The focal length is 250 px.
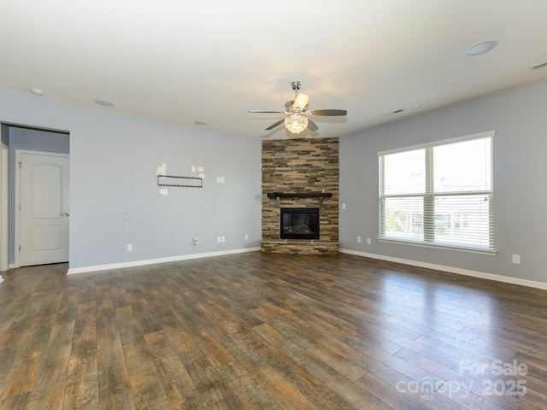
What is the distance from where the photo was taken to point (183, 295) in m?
3.09

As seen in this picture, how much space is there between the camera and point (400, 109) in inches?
170

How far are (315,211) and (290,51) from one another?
158 inches

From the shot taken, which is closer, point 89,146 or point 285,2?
point 285,2

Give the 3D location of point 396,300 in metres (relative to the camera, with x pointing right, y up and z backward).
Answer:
(1.45, -1.13, -2.90)

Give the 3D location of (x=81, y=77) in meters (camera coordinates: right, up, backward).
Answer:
(-2.51, 1.67, -3.22)

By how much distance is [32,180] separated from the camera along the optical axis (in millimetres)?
4648

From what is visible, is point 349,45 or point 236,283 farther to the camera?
point 236,283

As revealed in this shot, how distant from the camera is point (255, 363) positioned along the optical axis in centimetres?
175

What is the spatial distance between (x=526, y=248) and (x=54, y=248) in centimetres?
800

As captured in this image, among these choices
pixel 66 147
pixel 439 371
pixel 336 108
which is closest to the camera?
pixel 439 371

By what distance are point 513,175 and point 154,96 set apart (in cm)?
545

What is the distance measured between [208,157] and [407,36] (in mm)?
4192

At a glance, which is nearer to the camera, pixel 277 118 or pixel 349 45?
pixel 349 45

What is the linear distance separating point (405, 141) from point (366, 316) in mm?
3687

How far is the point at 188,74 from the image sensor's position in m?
3.17

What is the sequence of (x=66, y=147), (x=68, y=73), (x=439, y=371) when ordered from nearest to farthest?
(x=439, y=371) < (x=68, y=73) < (x=66, y=147)

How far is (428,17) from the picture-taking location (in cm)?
219

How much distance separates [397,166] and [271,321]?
4109 millimetres

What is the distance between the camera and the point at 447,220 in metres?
4.25

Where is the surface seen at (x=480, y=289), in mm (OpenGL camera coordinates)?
(2739, -1124, -3244)

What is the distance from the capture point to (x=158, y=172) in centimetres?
488

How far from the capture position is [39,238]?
4707mm
